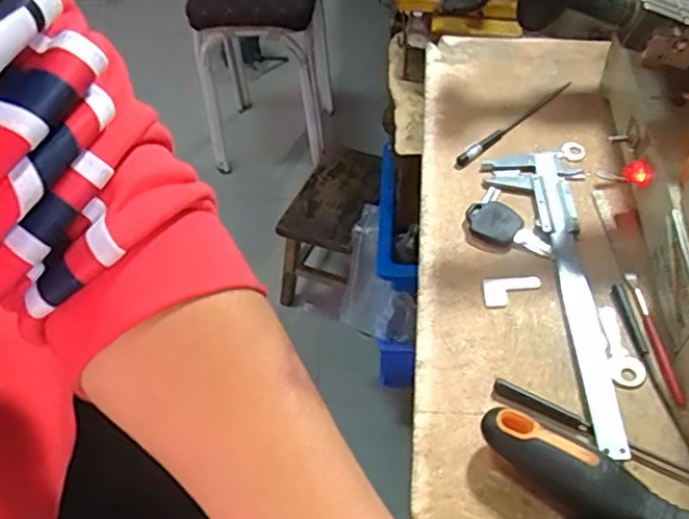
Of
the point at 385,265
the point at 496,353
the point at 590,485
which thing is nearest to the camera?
the point at 590,485

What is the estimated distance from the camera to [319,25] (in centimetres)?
147.9

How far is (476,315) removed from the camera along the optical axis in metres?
0.361

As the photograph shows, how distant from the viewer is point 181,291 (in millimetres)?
222

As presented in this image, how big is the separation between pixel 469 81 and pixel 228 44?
126.6 cm

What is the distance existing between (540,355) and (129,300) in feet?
0.731

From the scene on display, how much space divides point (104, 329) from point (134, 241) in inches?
1.24

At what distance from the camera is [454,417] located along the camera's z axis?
0.321m

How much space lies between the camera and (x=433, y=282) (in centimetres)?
38.0

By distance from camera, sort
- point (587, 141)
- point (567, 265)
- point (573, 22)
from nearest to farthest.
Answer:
point (567, 265)
point (587, 141)
point (573, 22)

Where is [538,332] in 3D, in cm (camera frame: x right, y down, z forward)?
(11.2, 4.2, 34.9)

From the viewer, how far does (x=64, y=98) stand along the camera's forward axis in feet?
0.661

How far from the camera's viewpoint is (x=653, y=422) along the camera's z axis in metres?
0.311

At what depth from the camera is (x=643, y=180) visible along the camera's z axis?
39.1 cm

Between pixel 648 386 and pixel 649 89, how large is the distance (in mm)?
221

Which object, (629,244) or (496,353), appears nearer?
(496,353)

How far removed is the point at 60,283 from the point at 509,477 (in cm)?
21.5

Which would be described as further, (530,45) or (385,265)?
(385,265)

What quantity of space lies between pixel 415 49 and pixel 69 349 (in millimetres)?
569

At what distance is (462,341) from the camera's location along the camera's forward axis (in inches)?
13.72

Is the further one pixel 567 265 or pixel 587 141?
pixel 587 141

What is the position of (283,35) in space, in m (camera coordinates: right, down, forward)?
(-0.129, -0.487, 1.392)

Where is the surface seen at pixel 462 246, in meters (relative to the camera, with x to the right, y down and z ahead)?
(0.076, -0.008, 0.397)
